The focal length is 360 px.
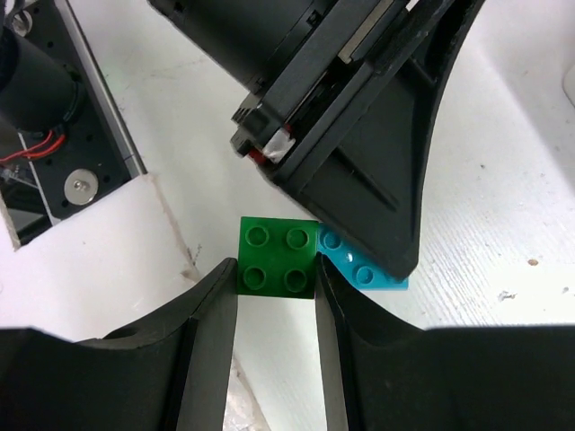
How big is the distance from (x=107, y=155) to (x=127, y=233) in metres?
0.065

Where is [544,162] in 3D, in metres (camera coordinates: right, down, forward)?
(0.169, -0.037, 0.233)

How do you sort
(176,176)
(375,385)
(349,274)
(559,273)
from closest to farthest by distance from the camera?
(375,385) → (349,274) → (559,273) → (176,176)

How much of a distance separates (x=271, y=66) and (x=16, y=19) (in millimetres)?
338

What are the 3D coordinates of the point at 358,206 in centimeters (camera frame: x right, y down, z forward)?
(2.7, -0.5, 13.9)

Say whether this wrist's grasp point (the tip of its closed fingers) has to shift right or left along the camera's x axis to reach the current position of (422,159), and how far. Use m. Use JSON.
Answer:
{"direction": "right", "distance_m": 0.056}

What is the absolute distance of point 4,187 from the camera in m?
0.304

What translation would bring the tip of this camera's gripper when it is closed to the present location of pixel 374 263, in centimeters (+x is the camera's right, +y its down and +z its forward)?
(4.3, 0.1, 0.7)

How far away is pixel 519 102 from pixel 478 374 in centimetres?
26.9

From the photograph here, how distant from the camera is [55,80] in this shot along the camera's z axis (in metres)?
0.267

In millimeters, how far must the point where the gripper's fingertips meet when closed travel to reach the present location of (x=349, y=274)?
33

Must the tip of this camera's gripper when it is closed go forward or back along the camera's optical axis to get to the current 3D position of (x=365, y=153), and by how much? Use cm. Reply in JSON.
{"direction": "back", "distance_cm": 1.8}

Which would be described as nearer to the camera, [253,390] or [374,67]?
[374,67]

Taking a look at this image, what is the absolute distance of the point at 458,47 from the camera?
0.115 metres

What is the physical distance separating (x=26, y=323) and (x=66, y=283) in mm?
46

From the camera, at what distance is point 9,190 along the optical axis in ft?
0.995

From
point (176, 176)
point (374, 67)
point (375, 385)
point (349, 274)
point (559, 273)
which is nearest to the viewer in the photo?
point (375, 385)

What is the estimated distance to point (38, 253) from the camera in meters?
0.288

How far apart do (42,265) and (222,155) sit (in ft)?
0.566

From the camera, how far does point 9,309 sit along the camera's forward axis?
0.931ft

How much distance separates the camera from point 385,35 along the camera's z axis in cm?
11.3

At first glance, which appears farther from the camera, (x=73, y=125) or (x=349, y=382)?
(x=73, y=125)

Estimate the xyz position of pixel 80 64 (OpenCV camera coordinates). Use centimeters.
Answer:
(-18.1, -13.4, 30.5)

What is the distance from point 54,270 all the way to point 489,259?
1.065 ft

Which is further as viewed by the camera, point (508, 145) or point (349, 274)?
point (508, 145)

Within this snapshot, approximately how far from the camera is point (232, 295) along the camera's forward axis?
125 millimetres

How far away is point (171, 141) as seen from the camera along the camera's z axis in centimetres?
28.3
